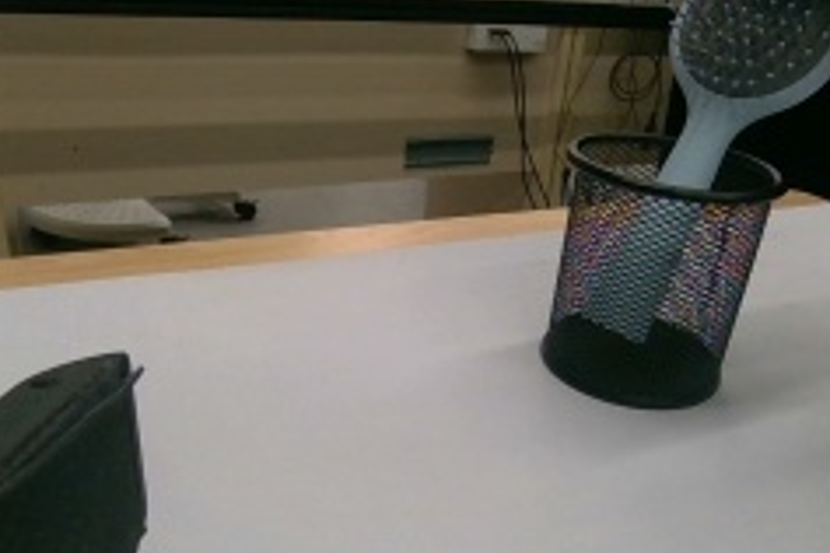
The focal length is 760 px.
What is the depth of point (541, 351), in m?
0.367
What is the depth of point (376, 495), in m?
0.267
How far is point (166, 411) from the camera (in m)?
0.302
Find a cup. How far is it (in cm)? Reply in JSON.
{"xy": [660, 239], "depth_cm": 29.3}
